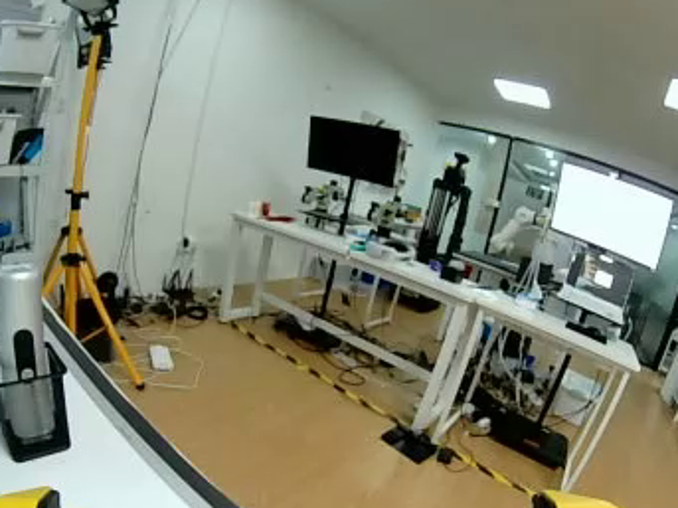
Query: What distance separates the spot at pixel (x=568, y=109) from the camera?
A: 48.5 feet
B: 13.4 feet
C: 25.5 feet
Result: B
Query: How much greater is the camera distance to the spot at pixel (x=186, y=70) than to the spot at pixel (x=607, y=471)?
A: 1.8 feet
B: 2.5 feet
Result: B
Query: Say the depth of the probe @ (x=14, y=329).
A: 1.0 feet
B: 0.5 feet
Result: A
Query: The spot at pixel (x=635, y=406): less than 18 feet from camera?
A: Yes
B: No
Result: A
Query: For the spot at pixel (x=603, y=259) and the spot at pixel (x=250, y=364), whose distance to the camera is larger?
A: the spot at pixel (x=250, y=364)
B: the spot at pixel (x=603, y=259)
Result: A
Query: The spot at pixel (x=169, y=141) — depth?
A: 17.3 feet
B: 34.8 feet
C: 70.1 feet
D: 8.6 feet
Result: D
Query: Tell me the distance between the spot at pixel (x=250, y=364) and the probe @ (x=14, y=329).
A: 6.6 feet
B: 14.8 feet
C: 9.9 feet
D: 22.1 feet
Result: A
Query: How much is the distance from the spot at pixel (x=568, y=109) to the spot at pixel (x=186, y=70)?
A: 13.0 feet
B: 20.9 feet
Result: A
